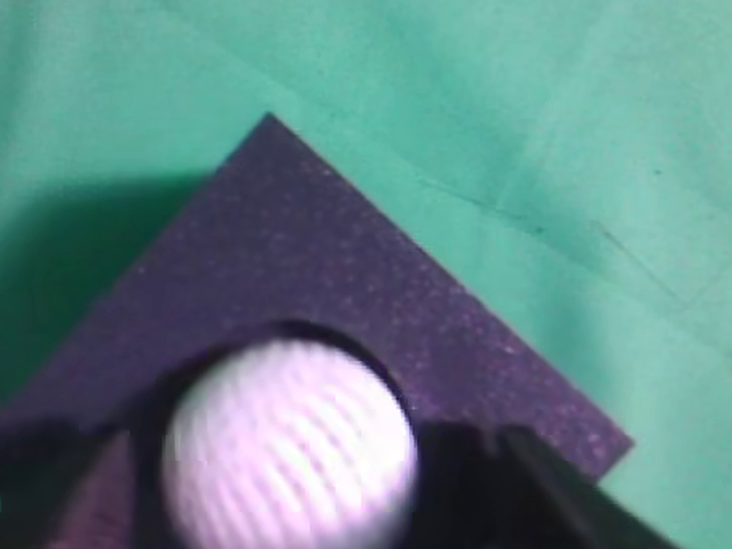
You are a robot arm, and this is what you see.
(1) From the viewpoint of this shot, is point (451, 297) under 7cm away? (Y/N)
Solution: N
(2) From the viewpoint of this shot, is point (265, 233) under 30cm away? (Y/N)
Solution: Y
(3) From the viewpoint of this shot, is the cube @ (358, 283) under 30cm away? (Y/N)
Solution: Y
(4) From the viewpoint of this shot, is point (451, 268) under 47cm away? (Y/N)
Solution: Y
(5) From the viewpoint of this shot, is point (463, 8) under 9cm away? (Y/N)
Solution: N
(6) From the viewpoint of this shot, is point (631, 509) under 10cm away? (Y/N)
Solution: N
